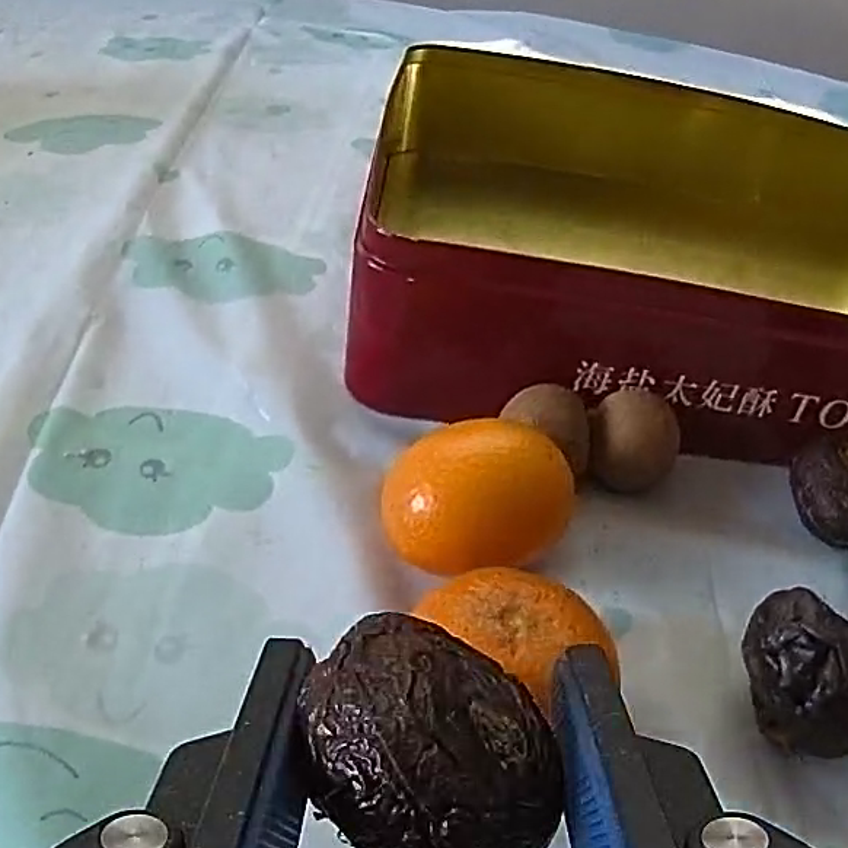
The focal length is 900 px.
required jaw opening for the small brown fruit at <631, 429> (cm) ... 2.3
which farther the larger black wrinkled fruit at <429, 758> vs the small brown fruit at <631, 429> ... small brown fruit
